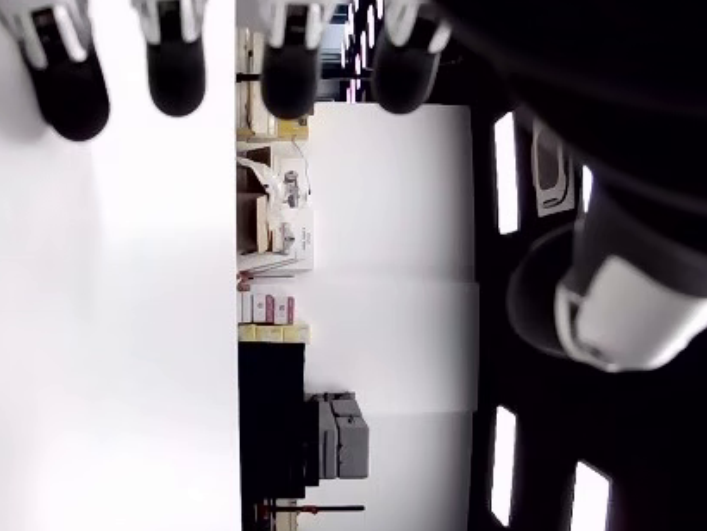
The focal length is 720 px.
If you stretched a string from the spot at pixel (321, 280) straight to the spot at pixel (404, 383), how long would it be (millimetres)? 760 mm.
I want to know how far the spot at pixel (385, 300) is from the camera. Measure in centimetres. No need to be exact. 413 cm.
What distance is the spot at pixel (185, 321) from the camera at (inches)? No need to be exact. 12 in.
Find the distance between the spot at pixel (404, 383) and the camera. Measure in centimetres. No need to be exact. 411 cm.
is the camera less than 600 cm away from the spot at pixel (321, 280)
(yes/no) Yes.
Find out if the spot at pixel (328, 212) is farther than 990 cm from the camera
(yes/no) No.
